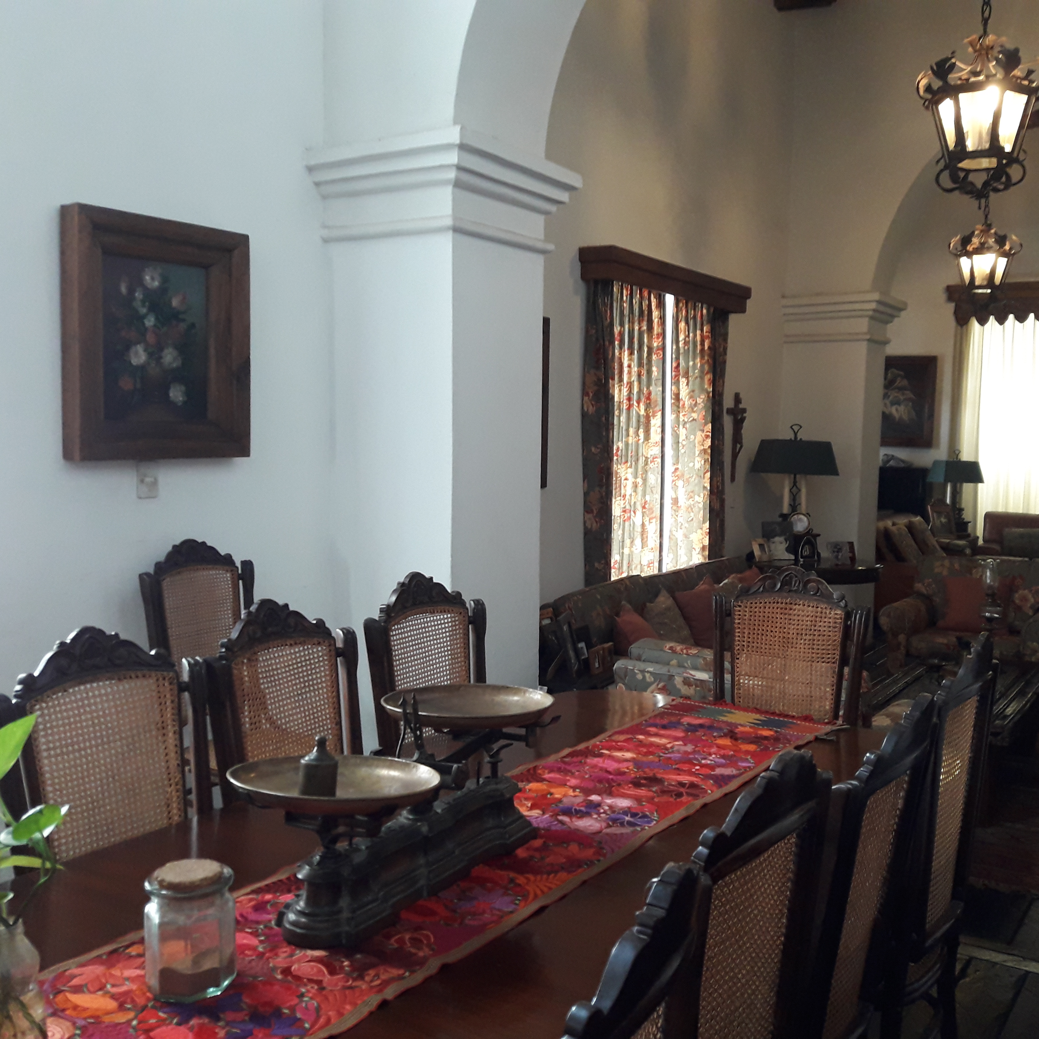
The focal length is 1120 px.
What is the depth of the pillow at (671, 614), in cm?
539.2
